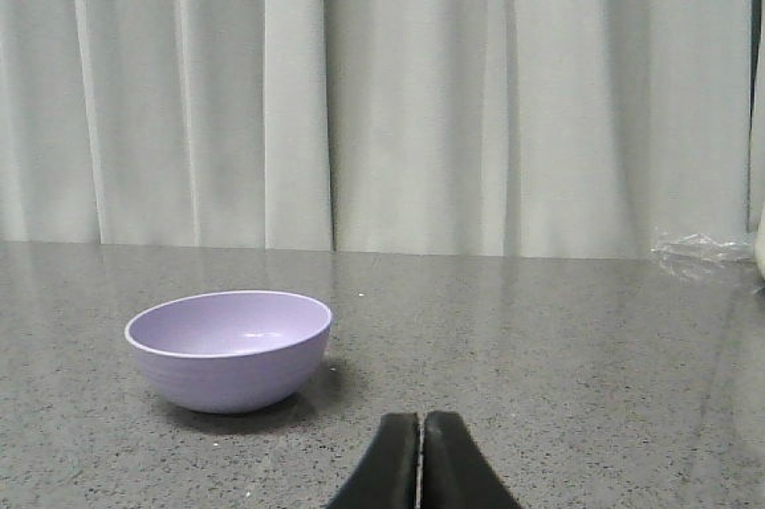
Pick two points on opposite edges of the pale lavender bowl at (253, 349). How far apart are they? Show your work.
Real size ≈ 11.4 cm
Opposite edges: (139, 362), (326, 341)
Size in pixels = sqrt((326 - 139)^2 + (362 - 341)^2) = 188 px
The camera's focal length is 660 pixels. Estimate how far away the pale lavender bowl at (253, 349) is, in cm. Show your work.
Depth = focal length * real size / size in pixels = 660 * 11.4 / 188 = 40.0 cm
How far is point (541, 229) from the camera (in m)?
0.907
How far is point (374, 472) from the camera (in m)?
0.094
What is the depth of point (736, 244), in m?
0.885
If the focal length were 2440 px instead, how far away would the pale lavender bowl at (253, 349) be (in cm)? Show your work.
Depth = focal length * real size / size in pixels = 2440 * 11.4 / 188 = 148.0 cm
